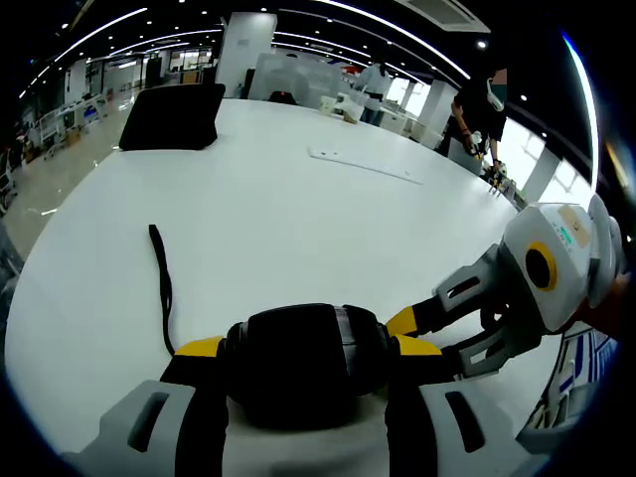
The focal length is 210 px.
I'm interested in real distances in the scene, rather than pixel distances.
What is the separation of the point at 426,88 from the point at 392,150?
20.453 ft

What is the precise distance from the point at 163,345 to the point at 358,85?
3011 mm

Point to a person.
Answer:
[477, 110]

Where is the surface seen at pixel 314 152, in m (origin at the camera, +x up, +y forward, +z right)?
(0.190, 0.419, 0.003)

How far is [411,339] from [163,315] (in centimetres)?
17.4

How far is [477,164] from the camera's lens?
3.674ft

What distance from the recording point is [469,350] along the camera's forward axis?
3.92 inches

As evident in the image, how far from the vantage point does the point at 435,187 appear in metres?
0.509

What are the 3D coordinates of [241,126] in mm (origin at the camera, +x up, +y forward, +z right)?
(297, 462, -183)

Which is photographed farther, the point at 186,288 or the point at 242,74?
the point at 242,74

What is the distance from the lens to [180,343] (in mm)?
124

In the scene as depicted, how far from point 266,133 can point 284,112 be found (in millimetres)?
300

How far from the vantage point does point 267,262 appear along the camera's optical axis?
0.656 ft

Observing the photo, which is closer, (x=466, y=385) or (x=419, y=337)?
(x=466, y=385)

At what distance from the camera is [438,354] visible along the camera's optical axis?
0.075 metres

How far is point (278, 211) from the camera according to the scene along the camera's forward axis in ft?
0.846

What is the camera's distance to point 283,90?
848 millimetres

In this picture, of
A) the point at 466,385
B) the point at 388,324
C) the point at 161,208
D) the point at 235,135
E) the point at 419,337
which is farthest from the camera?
the point at 235,135
